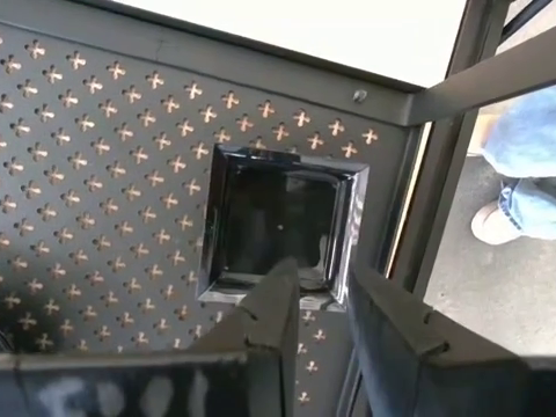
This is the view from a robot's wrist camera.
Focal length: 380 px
1. What side-to-side motion aligns the claw with the glossy square plate @ (280, 236)?
left: 16 millimeters
2. Determine the axial distance between the fingertips and the glossy square plate @ (280, 236).
60 millimeters
